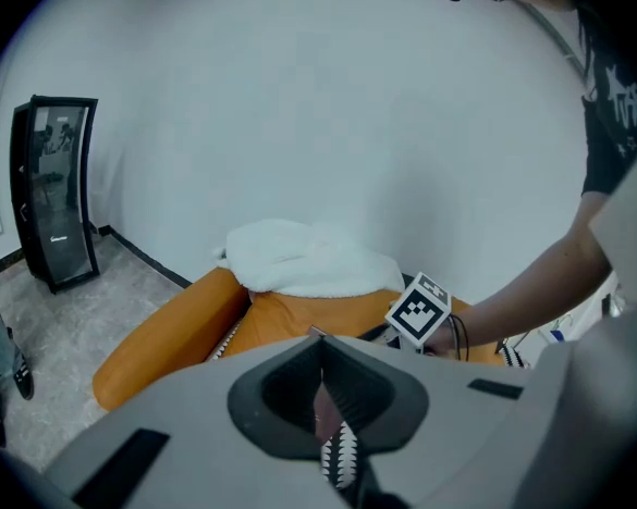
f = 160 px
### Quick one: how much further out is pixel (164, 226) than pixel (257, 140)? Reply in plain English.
by 22.7cm

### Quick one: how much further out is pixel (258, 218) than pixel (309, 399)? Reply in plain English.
by 52.3cm

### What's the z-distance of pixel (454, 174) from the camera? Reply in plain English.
46.4cm.

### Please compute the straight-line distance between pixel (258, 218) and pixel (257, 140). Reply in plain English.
Roughly 29.1cm in a straight line.

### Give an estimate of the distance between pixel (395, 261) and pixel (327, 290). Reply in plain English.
About 33.5cm, straight-line.

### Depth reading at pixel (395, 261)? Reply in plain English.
It's 60.0cm away.

